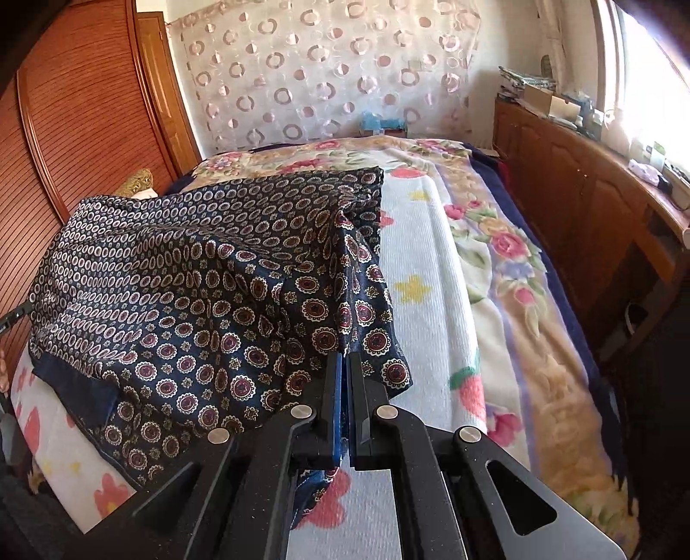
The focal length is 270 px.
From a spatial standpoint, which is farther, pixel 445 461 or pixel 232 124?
pixel 232 124

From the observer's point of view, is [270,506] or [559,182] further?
[559,182]

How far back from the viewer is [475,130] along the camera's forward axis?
4.905 feet

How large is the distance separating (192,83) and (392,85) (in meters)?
1.536

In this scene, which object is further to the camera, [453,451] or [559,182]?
[559,182]

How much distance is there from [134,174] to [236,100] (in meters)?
1.137

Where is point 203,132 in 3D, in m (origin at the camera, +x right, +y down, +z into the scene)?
(-1.133, -1.310, 1.711)

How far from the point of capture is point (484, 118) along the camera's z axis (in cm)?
141.9

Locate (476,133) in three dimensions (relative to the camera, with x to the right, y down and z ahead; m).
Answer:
(0.953, -1.137, 1.510)

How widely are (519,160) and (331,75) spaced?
134.1cm

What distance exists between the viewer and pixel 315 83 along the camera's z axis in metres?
1.438

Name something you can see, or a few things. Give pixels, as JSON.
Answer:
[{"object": "bed", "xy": [436, 267]}]

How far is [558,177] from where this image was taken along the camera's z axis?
0.902 m

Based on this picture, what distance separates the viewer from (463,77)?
4.089ft

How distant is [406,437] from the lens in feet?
0.213

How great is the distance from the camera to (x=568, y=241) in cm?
90.0

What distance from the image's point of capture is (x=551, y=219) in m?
1.019

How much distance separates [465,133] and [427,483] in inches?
81.57
